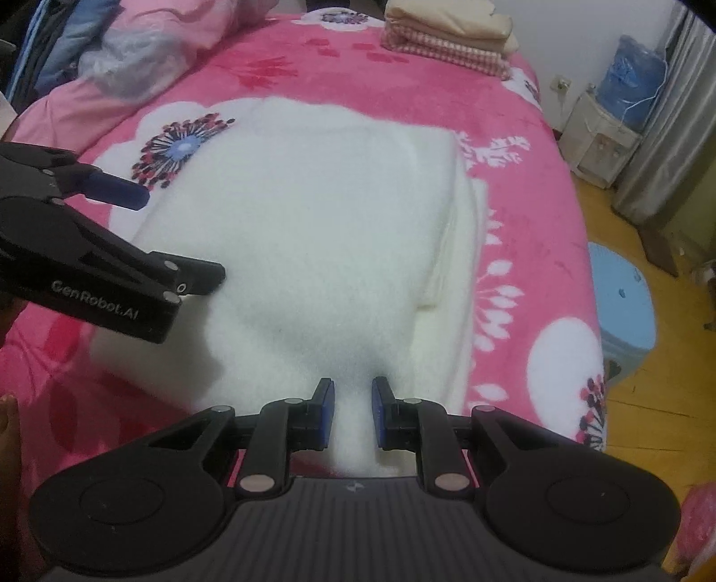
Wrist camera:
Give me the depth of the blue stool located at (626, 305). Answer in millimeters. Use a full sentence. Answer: The range from the camera to the blue stool located at (626, 305) is 523 millimeters.
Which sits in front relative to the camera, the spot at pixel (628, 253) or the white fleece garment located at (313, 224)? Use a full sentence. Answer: Between the spot at pixel (628, 253) and the white fleece garment located at (313, 224), the one more in the foreground is the white fleece garment located at (313, 224).
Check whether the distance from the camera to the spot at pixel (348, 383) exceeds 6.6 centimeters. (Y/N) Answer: Y
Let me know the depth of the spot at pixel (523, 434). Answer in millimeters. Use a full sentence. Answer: The range from the camera to the spot at pixel (523, 434) is 73 millimeters.
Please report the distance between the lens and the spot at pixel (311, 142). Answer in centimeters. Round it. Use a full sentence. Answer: Along the camera's viewing axis, the spot at pixel (311, 142) is 22 centimeters out.
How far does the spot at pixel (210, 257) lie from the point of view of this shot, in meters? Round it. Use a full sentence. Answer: The spot at pixel (210, 257) sits 0.17 meters from the camera.
